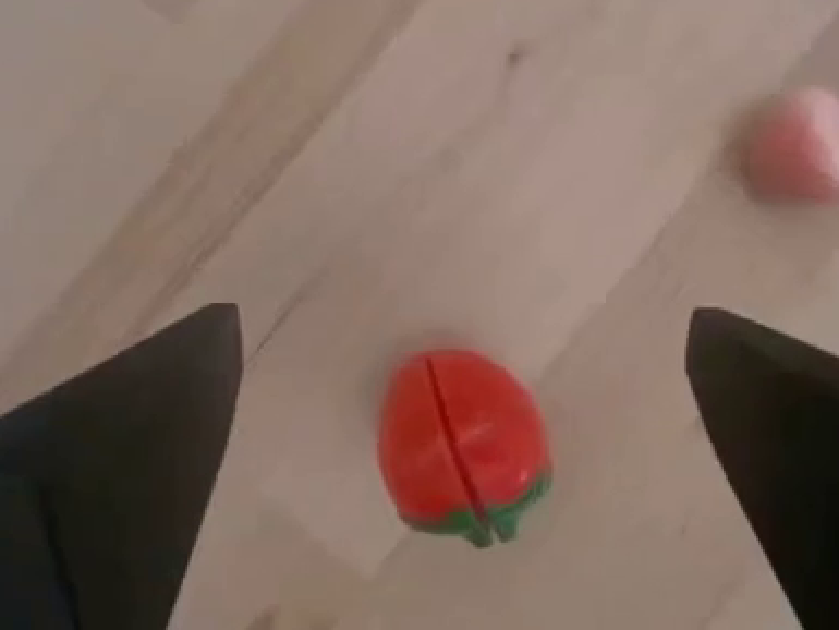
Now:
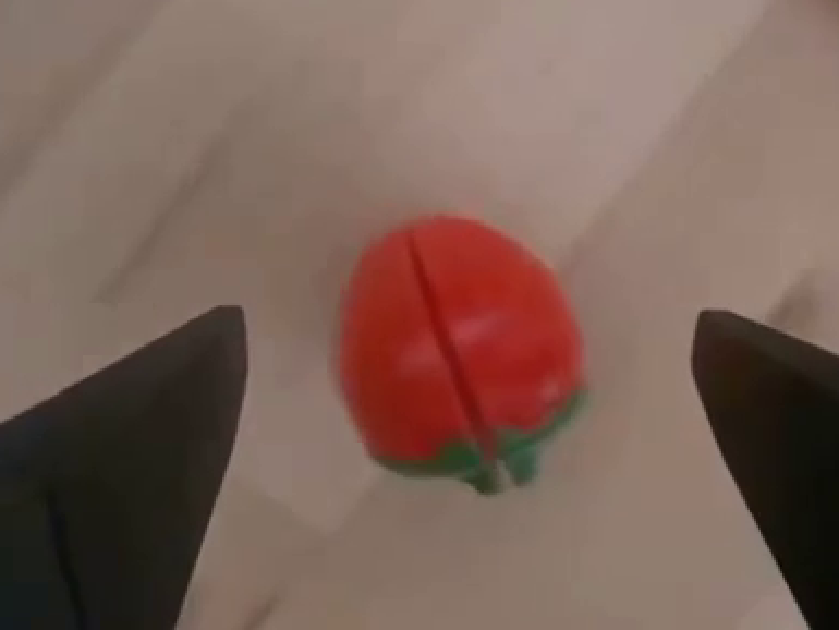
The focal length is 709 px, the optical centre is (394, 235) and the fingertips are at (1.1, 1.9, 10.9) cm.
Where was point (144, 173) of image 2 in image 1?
[250, 311]
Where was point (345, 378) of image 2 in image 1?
[384, 462]
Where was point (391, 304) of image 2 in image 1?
[415, 412]
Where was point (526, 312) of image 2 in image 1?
[508, 419]
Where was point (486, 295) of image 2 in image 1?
[481, 407]
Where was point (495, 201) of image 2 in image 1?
[491, 334]
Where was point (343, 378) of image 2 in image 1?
[383, 462]
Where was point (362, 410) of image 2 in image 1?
[395, 487]
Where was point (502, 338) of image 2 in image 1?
[490, 437]
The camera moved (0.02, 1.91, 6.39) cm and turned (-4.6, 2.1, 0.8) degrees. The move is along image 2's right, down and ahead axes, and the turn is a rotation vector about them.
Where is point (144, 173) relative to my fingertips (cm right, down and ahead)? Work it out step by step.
Same point in image 1: (250, 311)
Lens distortion: small
Corrected for the turn = (250, 311) rotated by (4.6, -2.1, -0.8) degrees = (224, 256)
Parallax in y = 256 - 173 = 83 px
Pixels from centre = 256 - 235 = 21 px
Depth = (focal length × move down - pixels from centre × move ahead) / parallax = (709 × 1.91 - 21 × 6.39) / 83 = (1354.19 - 134.19) / 83 = 1220 / 83 = 14.7 cm
Right of the camera = (x - centre x) × depth / focal length = (144 - 394) × 14.7 / 709 = -5.2 cm
Down from the camera = (y - centre y) × depth / focal length = (173 - 235) × 14.7 / 709 = -1.3 cm
From the fingertips = (right, down, depth) - fingertips = (-5.2, -1.3, 14.7) - (1.1, 1.9, 10.9) = (-6.3, -3.2, 3.8) cm
Would the fingertips close on that exact spot? no
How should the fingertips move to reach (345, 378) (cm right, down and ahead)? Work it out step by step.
Same point in image 1: (384, 462)
Lens distortion: small
Corrected for the turn = (384, 462) rotated by (4.6, -2.1, -0.8) degrees = (361, 401)
Parallax in y = 401 - 378 = 23 px
Pixels from centre = 401 - 235 = 166 px
Depth = (focal length × move down - pixels from centre × move ahead) / parallax = (709 × 1.91 - 166 × 6.39) / 23 = (1354.19 - 1060.74) / 23 = 293.45 / 23 = 12.8 cm
Right of the camera = (x - centre x) × depth / focal length = (345 - 394) × 12.8 / 709 = -0.9 cm
Down from the camera = (y - centre y) × depth / focal length = (378 - 235) × 12.8 / 709 = 2.6 cm
From the fingertips = (right, down, depth) - fingertips = (-0.9, 2.6, 12.8) - (1.1, 1.9, 10.9) = (-2.0, 0.7, 1.9) cm
Would the fingertips close on that exact spot? maybe
